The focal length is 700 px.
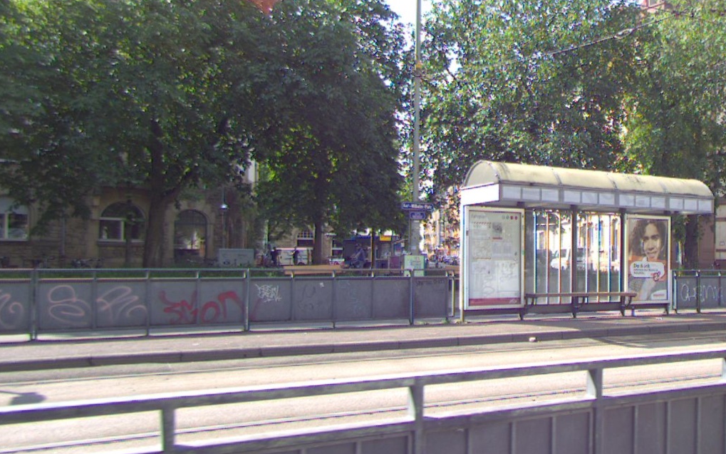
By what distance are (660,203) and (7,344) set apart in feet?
35.9

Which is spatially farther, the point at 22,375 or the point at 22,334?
the point at 22,334

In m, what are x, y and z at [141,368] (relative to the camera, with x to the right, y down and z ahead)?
(-2.55, 1.61, 8.87)

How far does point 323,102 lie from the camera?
68.3 feet

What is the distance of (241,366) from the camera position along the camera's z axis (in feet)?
29.0

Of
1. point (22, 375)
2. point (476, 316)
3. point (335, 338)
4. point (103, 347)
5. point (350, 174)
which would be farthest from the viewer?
point (350, 174)

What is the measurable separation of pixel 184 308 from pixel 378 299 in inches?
124

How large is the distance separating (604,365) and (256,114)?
17.1 metres

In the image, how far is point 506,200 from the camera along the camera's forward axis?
13417 mm

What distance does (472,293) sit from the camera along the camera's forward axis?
13.1 m

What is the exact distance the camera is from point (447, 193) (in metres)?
27.7

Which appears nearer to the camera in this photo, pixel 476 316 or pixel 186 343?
pixel 186 343

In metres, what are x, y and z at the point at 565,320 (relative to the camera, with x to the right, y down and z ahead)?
(3.61, 1.60, 12.10)

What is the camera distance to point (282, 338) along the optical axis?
10221 mm

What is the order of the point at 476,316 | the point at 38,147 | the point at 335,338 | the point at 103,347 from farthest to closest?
the point at 38,147
the point at 476,316
the point at 335,338
the point at 103,347

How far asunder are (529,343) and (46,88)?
15198 millimetres

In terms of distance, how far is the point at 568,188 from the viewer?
12.4 meters

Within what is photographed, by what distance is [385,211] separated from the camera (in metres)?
26.6

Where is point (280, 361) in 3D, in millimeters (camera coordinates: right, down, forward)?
(-997, 1635, 9135)

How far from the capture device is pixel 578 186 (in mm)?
12444

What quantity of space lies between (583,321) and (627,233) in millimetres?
3274

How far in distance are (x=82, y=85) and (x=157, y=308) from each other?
1211cm

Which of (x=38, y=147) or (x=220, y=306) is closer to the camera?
(x=220, y=306)
